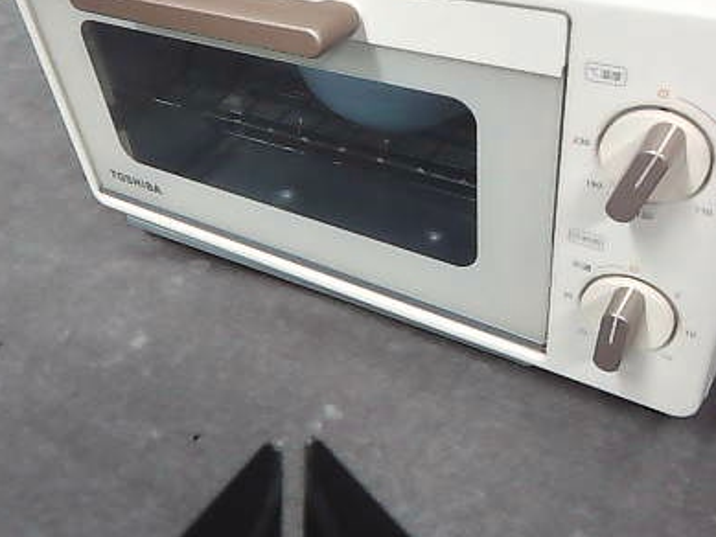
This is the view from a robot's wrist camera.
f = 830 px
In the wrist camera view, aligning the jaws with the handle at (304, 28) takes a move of 0.5 cm right and 4.5 cm up.
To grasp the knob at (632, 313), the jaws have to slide right.
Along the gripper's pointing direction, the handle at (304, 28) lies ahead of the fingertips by 20.8 cm.
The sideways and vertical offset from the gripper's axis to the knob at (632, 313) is 12.8 cm right and 5.6 cm down.
